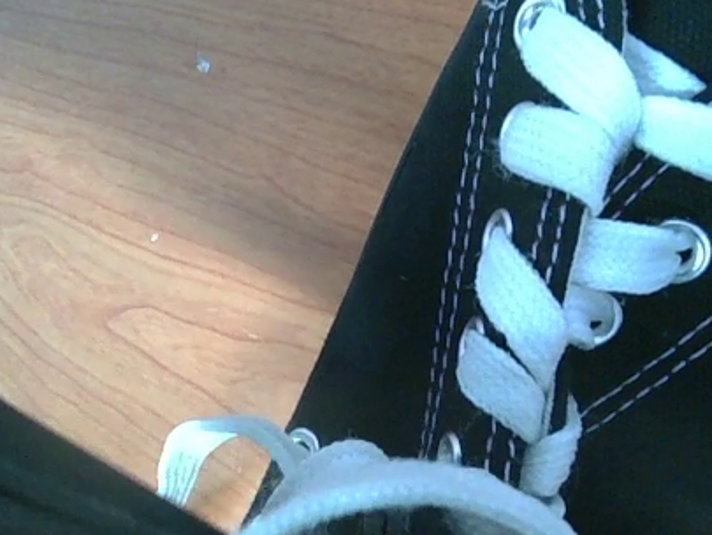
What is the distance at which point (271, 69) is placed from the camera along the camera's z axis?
0.590 feet

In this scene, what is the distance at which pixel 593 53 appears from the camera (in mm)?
92

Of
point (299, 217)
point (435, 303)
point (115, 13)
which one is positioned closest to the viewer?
point (435, 303)

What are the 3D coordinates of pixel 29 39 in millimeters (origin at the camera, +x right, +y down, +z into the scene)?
(-110, -76, 235)

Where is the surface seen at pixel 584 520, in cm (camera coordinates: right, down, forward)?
(3.5, 3.9, 10.5)

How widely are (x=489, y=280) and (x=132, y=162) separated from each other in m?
0.141

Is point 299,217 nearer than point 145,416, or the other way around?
point 299,217

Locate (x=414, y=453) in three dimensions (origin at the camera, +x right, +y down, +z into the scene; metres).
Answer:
(0.010, 0.030, 0.112)

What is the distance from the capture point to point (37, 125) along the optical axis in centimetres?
22.7

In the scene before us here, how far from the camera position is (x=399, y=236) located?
0.399 ft

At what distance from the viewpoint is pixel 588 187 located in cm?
8.9

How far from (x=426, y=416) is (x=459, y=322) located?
0.054ft

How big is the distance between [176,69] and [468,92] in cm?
11.2

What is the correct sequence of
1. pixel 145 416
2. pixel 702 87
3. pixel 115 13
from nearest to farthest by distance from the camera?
pixel 702 87 → pixel 145 416 → pixel 115 13

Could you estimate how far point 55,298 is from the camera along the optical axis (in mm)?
215

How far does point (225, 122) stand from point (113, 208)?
47mm

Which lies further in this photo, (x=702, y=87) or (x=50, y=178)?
(x=50, y=178)

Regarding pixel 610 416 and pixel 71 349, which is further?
pixel 71 349

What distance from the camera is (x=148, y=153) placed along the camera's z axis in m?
0.200

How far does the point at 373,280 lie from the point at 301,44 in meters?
0.080

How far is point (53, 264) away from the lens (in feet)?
0.711

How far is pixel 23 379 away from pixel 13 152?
7.5 cm

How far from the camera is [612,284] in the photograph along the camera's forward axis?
0.301 ft
